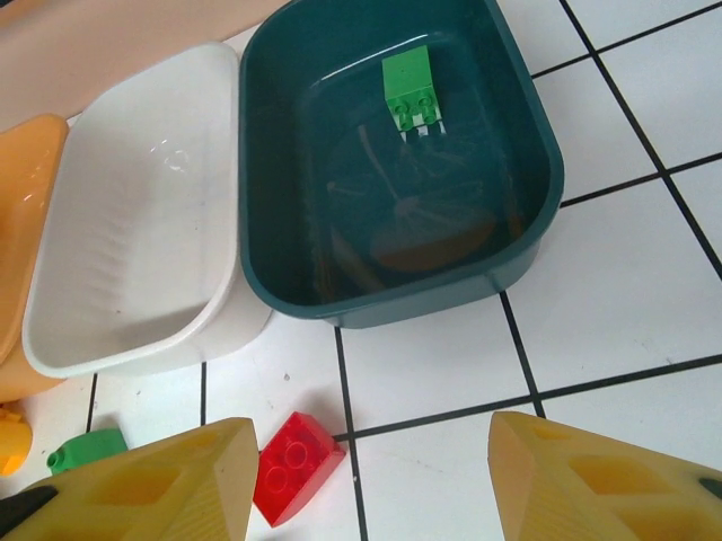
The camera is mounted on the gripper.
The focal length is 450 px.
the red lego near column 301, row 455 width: 0.04 meters
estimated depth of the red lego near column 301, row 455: 0.23 meters
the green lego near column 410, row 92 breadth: 0.03 meters
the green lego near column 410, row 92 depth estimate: 0.28 meters
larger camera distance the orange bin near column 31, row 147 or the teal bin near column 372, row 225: the orange bin
